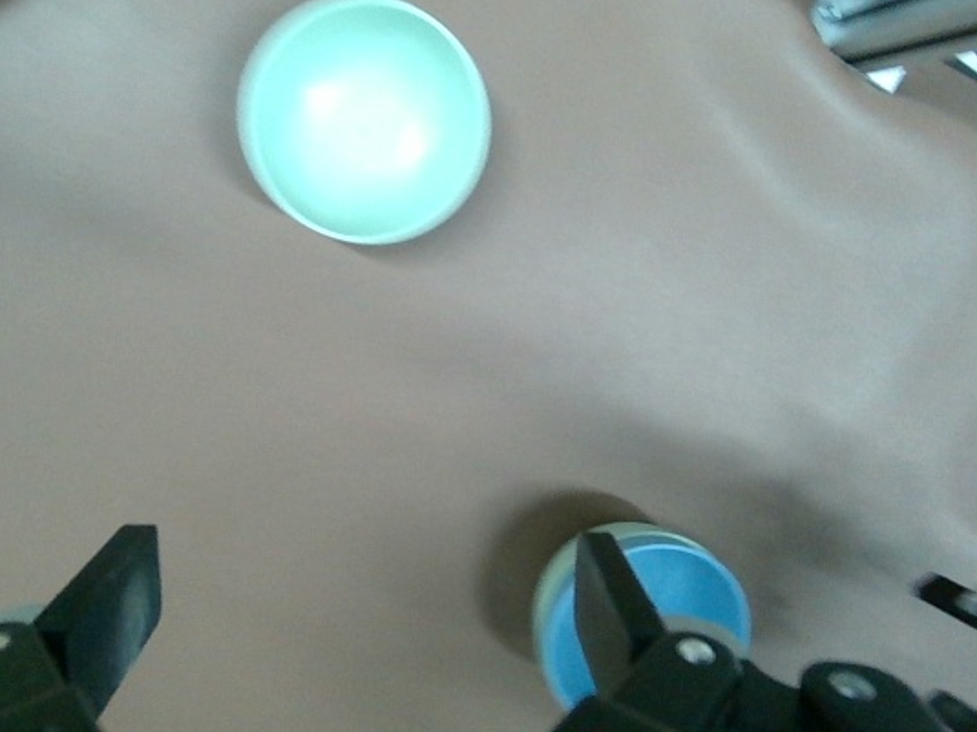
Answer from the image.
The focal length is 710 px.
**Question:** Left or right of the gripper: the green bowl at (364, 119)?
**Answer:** left

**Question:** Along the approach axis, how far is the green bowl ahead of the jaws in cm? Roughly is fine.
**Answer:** 29

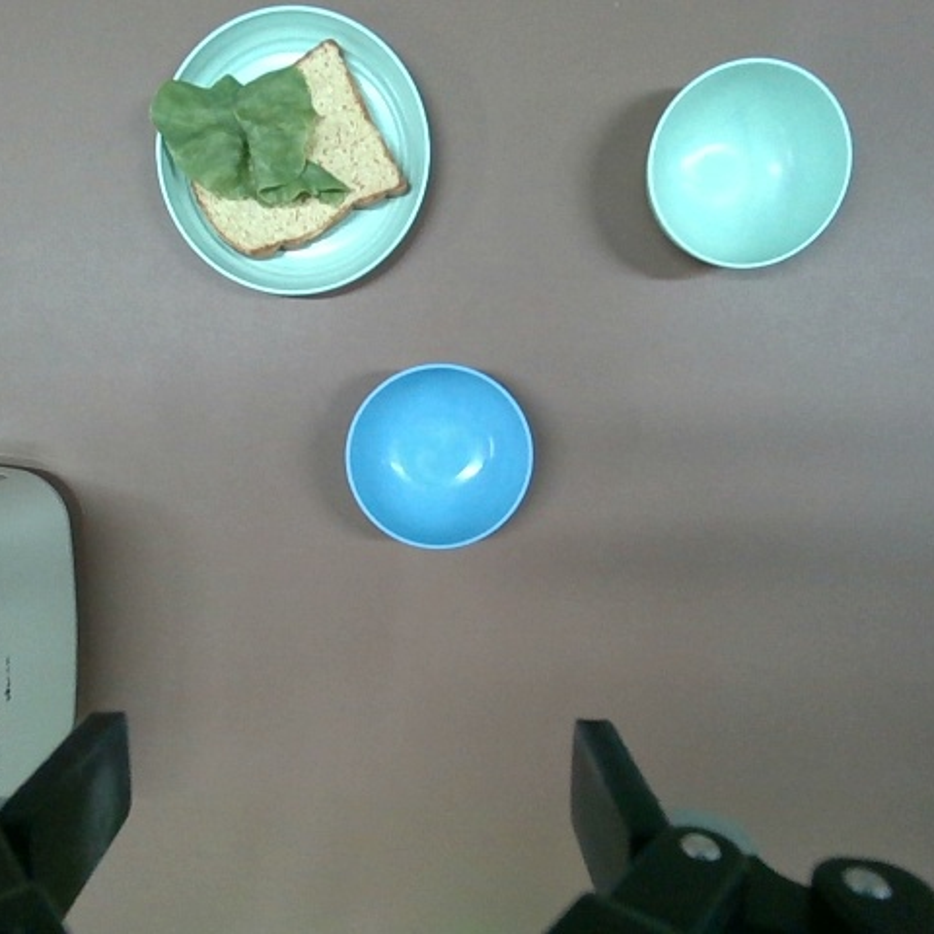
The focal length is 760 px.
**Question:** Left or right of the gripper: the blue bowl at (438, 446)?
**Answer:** right

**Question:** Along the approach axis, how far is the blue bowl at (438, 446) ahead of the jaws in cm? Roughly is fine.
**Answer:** 43

